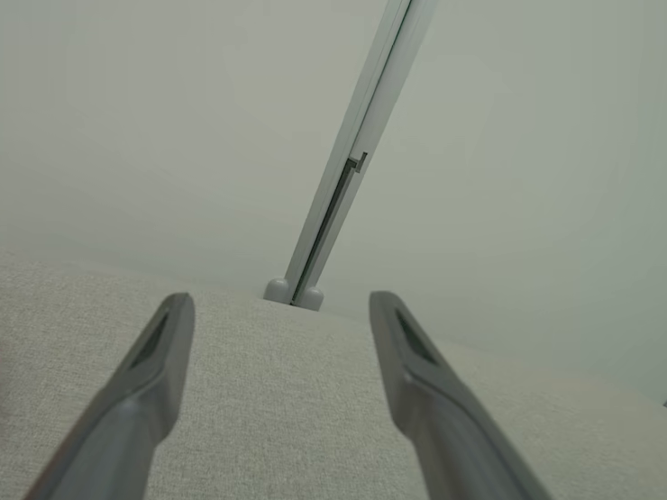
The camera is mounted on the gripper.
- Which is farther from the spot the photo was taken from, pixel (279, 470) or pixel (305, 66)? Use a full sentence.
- Between pixel (279, 470) and pixel (305, 66), the greater distance from the camera belongs to pixel (305, 66).
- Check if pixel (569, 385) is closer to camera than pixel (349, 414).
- no
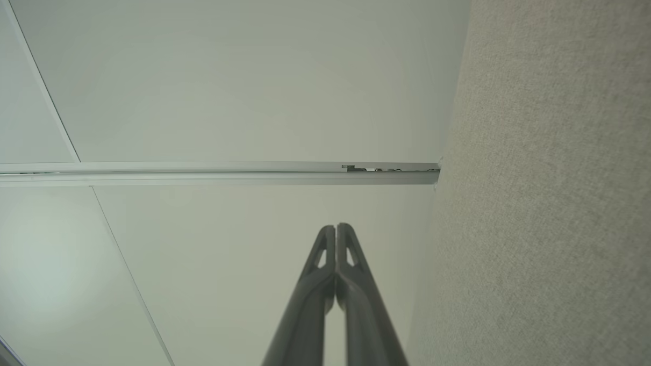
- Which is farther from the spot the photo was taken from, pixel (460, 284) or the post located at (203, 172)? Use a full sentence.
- Between pixel (460, 284) and the post located at (203, 172), the greater distance from the camera belongs to the post located at (203, 172).
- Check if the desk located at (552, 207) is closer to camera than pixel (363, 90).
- yes
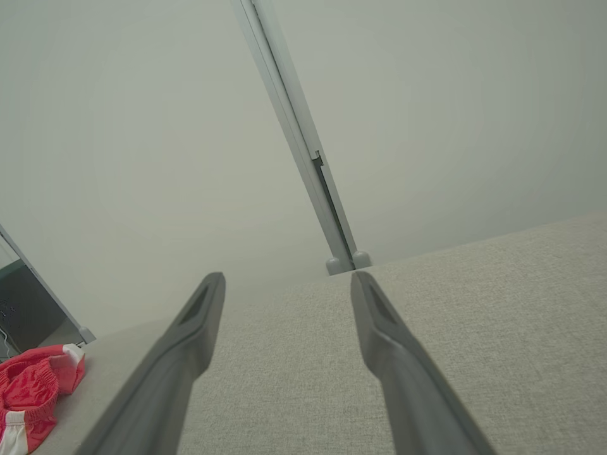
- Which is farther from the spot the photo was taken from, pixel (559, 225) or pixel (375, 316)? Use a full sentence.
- Between pixel (559, 225) and pixel (375, 316), the greater distance from the camera belongs to pixel (559, 225).
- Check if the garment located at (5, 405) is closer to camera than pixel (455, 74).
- yes
